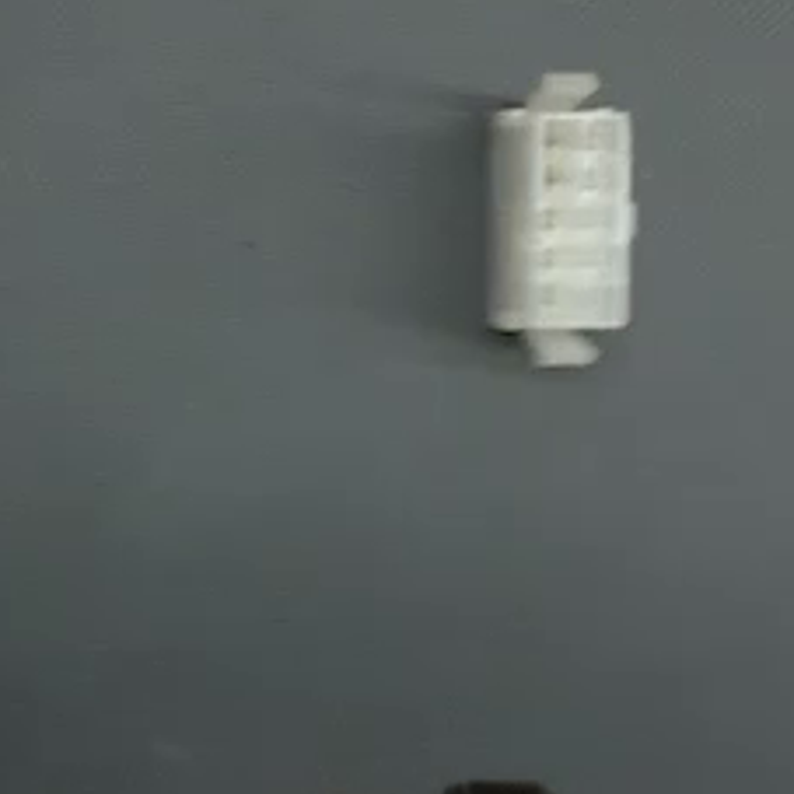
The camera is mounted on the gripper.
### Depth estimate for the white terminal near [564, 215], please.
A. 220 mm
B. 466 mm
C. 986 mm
A. 220 mm

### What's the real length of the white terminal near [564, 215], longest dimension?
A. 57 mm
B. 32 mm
B. 32 mm

